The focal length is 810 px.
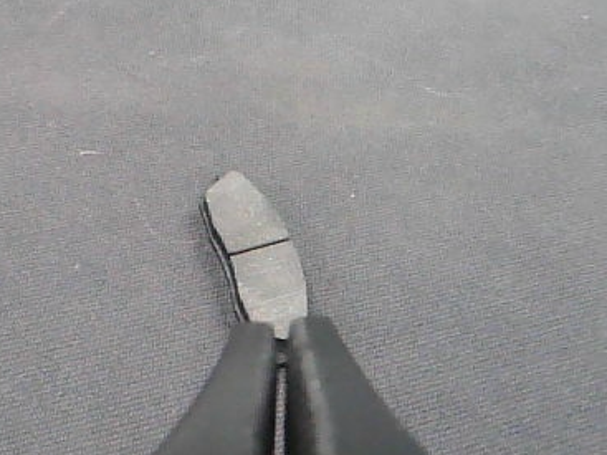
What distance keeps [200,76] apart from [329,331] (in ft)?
1.250

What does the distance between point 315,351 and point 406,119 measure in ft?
1.243

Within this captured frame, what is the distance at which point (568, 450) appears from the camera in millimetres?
366

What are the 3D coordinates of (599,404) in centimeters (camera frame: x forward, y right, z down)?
(38.1, 13.3, 7.9)

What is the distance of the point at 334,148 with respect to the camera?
45.2 centimetres

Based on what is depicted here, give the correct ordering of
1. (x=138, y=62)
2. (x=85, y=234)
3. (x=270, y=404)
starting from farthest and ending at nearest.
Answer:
(x=138, y=62)
(x=85, y=234)
(x=270, y=404)

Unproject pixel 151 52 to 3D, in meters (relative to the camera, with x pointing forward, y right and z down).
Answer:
(0.480, -0.091, -0.105)

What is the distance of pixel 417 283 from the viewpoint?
40.6 centimetres

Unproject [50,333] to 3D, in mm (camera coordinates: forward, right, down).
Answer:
(364, -112, 47)

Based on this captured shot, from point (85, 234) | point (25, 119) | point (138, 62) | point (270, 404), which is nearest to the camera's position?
point (270, 404)

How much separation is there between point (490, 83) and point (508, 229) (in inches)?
4.37

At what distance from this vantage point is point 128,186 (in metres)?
0.418

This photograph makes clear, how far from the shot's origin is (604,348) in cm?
39.9

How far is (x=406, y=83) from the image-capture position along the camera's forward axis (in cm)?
49.2

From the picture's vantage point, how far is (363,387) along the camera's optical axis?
9.5 centimetres

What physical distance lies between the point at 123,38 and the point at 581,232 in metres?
0.284

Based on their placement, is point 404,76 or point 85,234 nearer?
point 85,234

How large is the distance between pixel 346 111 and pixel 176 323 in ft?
0.552

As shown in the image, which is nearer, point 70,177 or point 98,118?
point 70,177

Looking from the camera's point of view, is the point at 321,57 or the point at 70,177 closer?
the point at 70,177

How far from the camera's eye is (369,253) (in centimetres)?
41.3

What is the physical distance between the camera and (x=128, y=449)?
1.114ft

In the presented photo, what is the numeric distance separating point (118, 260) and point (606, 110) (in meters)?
0.306
